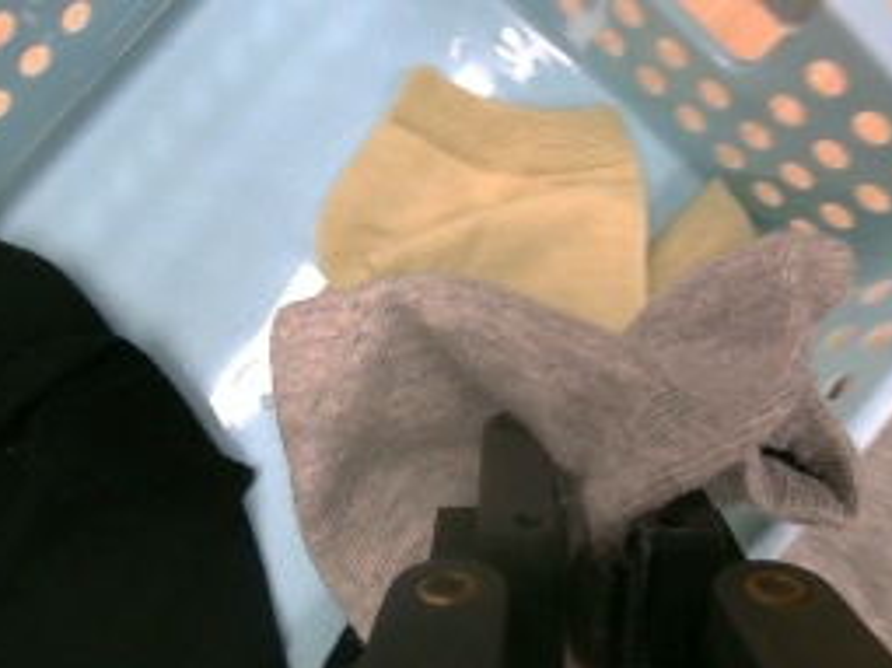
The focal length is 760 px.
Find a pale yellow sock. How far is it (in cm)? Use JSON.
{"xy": [487, 190], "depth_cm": 21.6}
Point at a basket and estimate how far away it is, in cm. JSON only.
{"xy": [124, 131], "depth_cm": 21.0}
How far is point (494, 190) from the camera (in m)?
0.216
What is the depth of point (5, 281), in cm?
19.6
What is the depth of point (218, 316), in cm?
21.4
